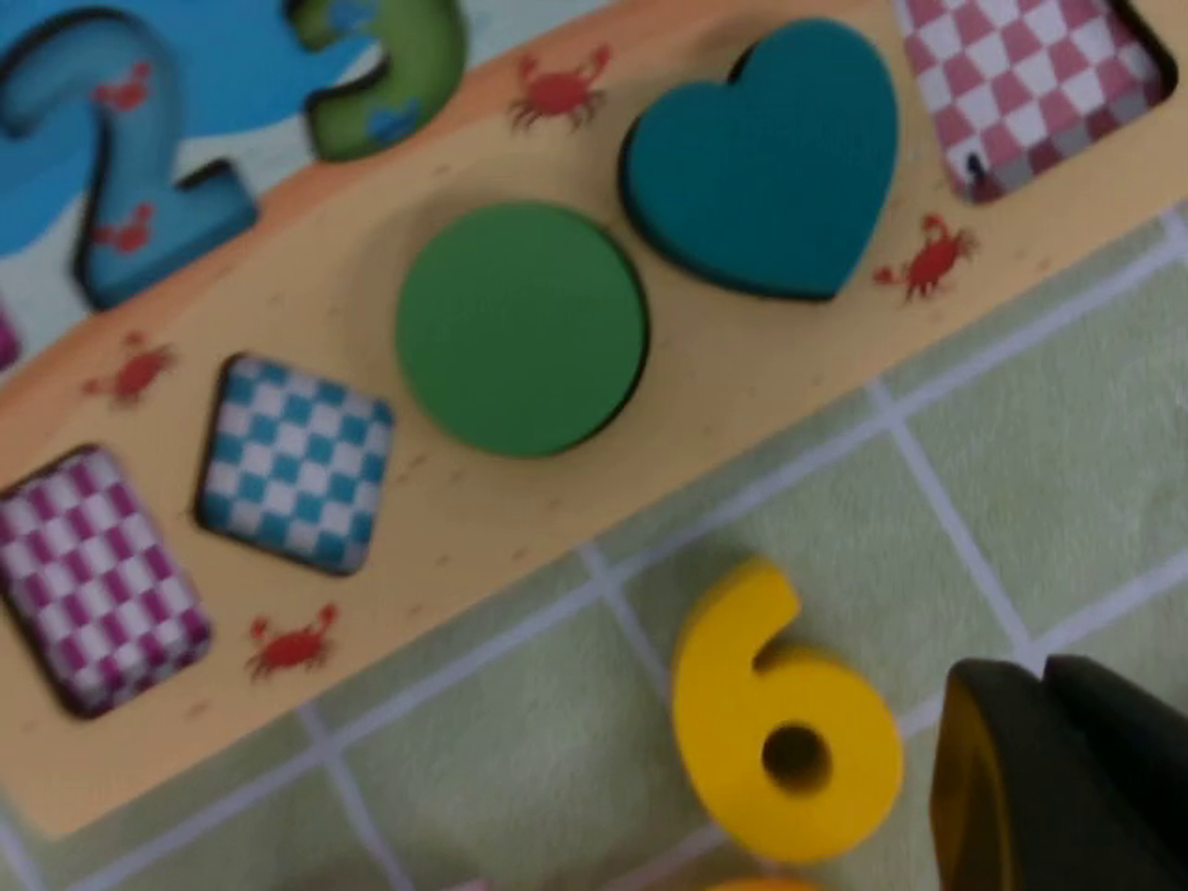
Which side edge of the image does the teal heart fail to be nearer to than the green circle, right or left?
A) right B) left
B) left
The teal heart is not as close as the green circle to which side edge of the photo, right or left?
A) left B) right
A) left
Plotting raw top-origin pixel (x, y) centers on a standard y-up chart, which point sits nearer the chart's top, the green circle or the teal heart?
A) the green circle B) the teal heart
A) the green circle
